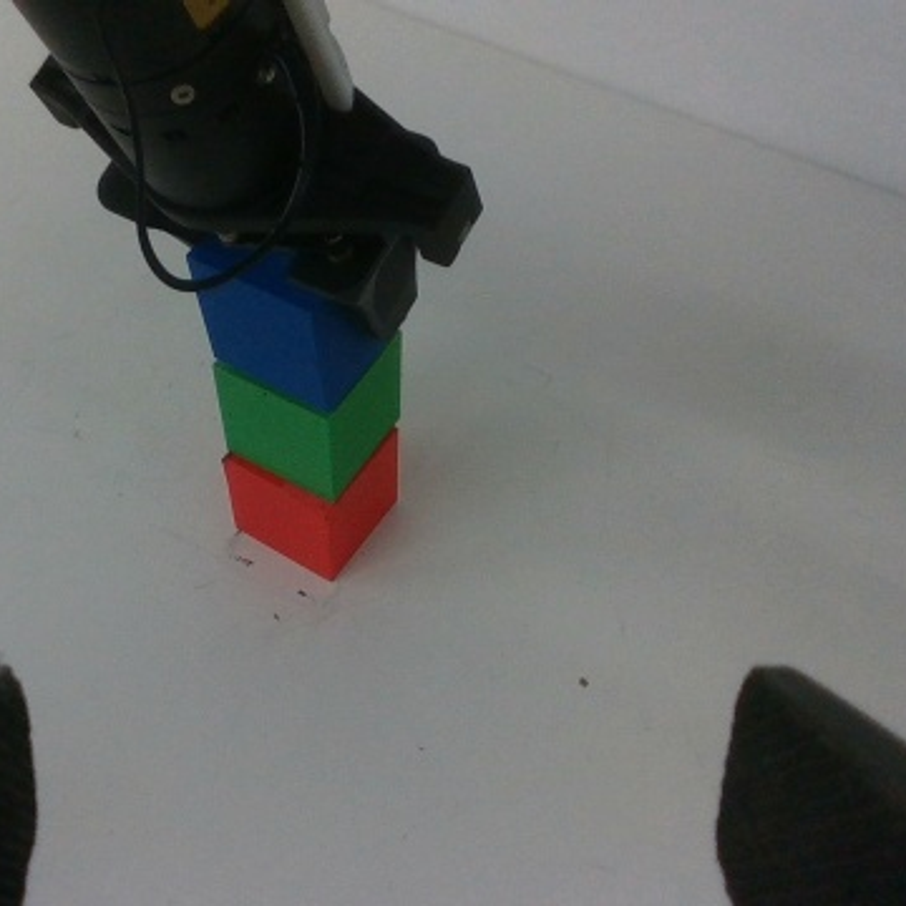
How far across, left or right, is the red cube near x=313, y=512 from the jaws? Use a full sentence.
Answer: The lateral move that lines the hand up with the red cube near x=313, y=512 is 0.9 cm to the left.
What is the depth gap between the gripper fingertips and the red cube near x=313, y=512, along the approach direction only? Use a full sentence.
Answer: Counting only the direction the gripper points, the red cube near x=313, y=512 is ahead of the jaw tips by 30.2 cm.
